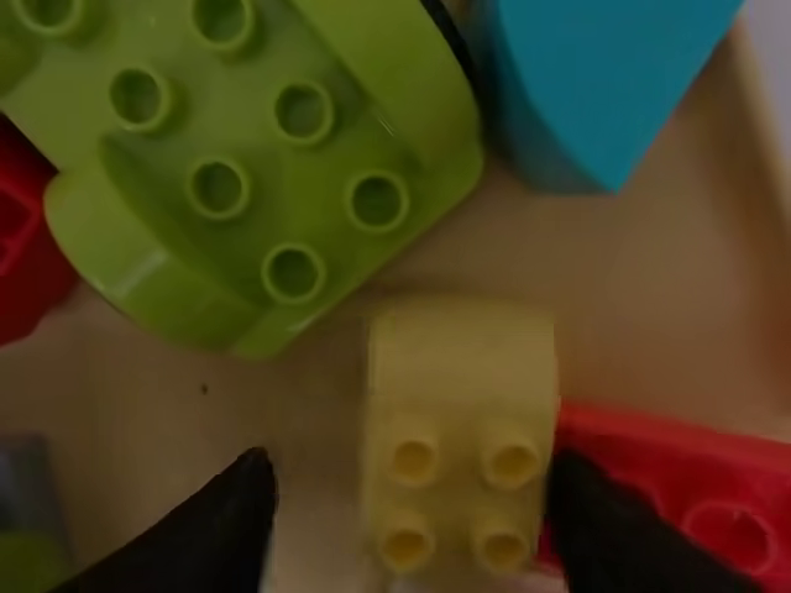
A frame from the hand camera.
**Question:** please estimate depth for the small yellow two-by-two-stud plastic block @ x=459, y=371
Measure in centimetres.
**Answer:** That's 7.9 centimetres.

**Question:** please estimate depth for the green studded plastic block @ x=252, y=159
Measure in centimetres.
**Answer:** That's 7.1 centimetres.

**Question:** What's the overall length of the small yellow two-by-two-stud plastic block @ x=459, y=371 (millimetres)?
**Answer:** It comes to about 50 millimetres.

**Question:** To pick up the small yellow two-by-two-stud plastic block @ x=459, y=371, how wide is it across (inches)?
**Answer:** Probably around 1.3 inches.

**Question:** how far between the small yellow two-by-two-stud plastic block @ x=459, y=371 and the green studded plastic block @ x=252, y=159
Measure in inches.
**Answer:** About 1.8 inches apart.

